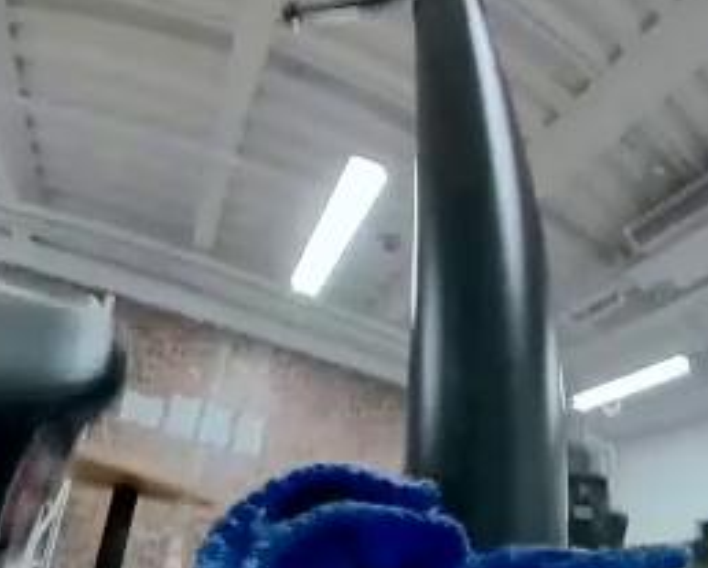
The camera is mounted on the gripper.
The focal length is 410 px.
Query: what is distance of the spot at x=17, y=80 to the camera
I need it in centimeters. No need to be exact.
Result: roughly 230 cm
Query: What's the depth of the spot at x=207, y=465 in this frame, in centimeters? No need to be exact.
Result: roughly 279 cm
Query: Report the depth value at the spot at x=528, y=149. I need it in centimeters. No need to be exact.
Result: roughly 255 cm
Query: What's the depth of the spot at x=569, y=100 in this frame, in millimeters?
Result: roughly 2298 mm
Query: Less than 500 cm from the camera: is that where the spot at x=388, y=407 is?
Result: yes
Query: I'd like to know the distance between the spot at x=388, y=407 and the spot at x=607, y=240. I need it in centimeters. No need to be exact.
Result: roughly 234 cm
